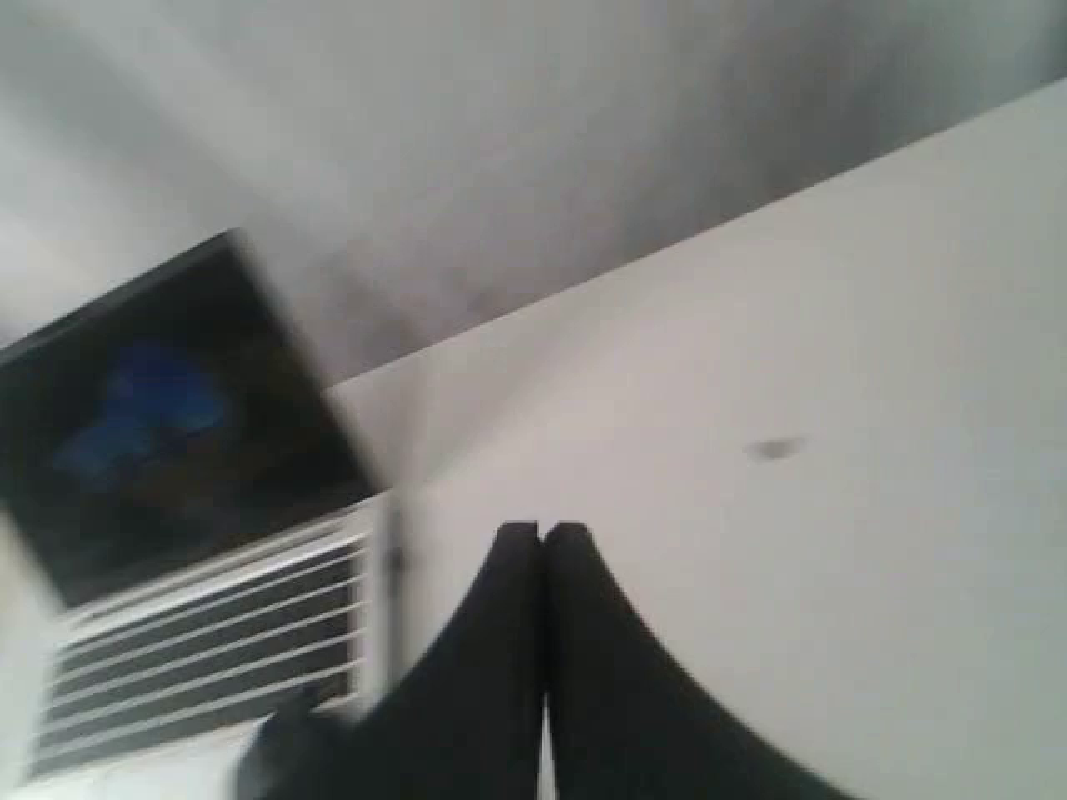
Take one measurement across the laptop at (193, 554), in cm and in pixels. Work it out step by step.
Actual size ~ 27.4 cm
Opposite edges: (167, 264), (210, 734)
Size in the image = sqrt((210 - 167)**2 + (734 - 264)**2) = 472 px
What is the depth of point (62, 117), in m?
0.541
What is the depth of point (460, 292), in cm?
66.7
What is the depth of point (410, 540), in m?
0.520
